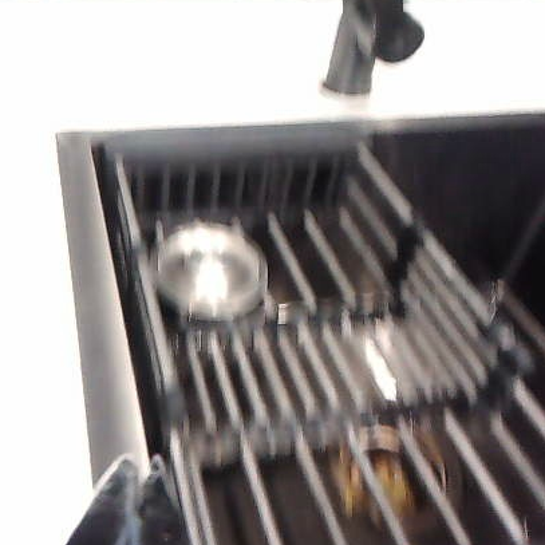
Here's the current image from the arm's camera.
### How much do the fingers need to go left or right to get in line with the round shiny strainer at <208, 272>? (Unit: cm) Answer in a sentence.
Taken left-right from the claw, the round shiny strainer at <208, 272> is located 1.2 cm right.

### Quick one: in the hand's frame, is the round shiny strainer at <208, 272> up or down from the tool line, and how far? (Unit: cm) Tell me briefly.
Shift 14.9 cm down.

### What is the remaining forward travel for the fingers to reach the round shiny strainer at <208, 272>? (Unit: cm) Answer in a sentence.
The along-axis distance from the fingertips to the round shiny strainer at <208, 272> works out to 30.0 cm.

